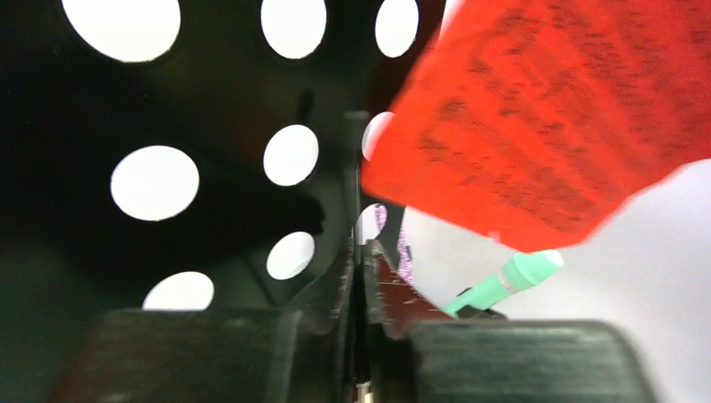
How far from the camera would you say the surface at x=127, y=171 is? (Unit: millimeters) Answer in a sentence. The surface at x=127, y=171 lies at roughly 93 millimeters from the camera.
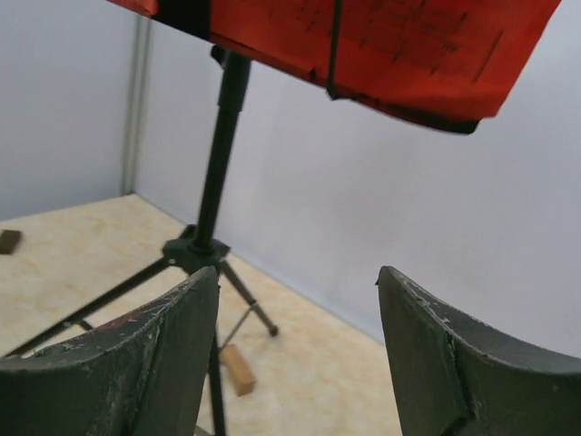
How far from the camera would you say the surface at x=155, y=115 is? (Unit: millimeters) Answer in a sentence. The surface at x=155, y=115 lies at roughly 952 millimeters from the camera.
